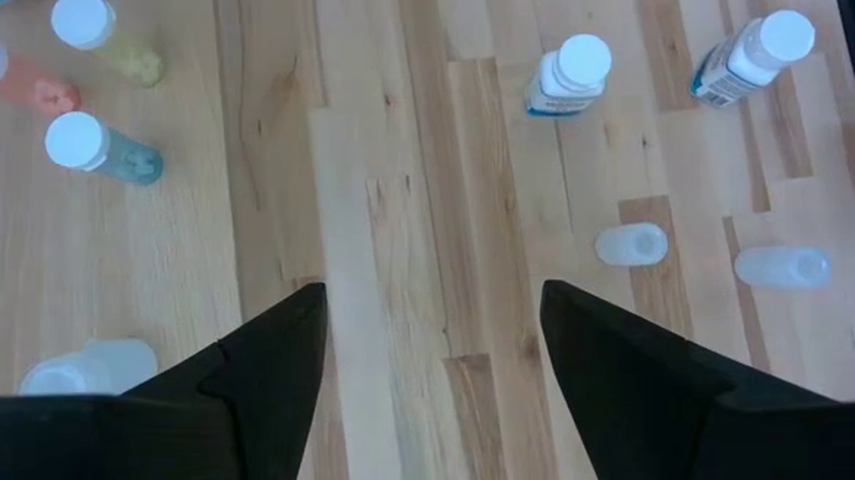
If this photo were rotated 90 degrees clockwise, would the white bottle at (775, 40) end up nearer the top or bottom?
[A] bottom
[B] top

[A] bottom

Pulled directly away from the camera, would the pale blue-capped bottle at (85, 145) lead the way ahead of the white bottle at (775, 40)?
[A] yes
[B] no

[B] no

To switch this shot from landscape to portrait, suppose you rotate it a quarter turn to the right, clockwise. Would the pale blue-capped bottle at (85, 145) then sit below or above the white bottle at (775, 40)?
[A] above
[B] below

[A] above

If the rule is 'grab the pale blue-capped bottle at (85, 145) unless it is closer to the camera than the white bottle at (775, 40)', should the pale blue-capped bottle at (85, 145) be grabbed?
[A] yes
[B] no

[B] no

If the picture were flipped upside down, would the pale blue-capped bottle at (85, 145) be below the white bottle at (775, 40)?
[A] no
[B] yes

[A] no

